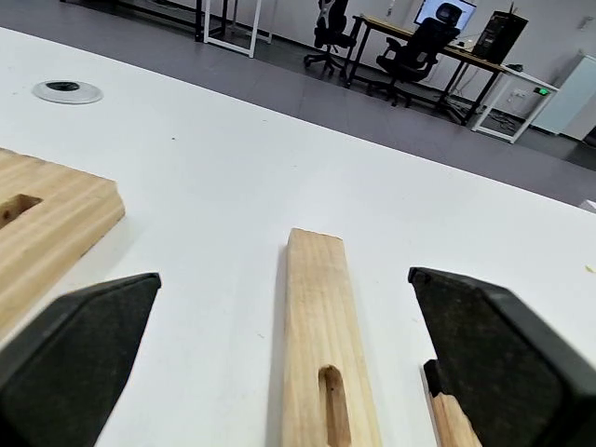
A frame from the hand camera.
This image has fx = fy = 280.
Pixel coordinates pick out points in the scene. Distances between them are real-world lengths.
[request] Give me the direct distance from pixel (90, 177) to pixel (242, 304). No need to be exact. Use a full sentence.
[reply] In the real scene, pixel (90, 177) and pixel (242, 304) are separated by 12 centimeters, point to point.
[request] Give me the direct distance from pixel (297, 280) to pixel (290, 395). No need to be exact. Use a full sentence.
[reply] In the real scene, pixel (297, 280) and pixel (290, 395) are separated by 6 centimeters, point to point.
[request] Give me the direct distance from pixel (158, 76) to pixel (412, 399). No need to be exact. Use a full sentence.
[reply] In the real scene, pixel (158, 76) and pixel (412, 399) are separated by 43 centimeters, point to point.
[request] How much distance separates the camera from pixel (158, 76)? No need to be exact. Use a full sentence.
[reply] The image puts pixel (158, 76) at a depth of 35 centimeters.
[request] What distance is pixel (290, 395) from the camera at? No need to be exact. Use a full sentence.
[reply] In this image, the depth of pixel (290, 395) is roughly 11 centimeters.
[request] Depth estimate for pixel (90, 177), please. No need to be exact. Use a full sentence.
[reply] In this image, the depth of pixel (90, 177) is roughly 17 centimeters.
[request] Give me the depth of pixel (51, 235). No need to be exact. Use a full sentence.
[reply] From the lens, pixel (51, 235) is about 13 centimeters away.
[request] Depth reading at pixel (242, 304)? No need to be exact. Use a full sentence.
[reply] From the viewpoint of this photo, pixel (242, 304) is 16 centimeters away.
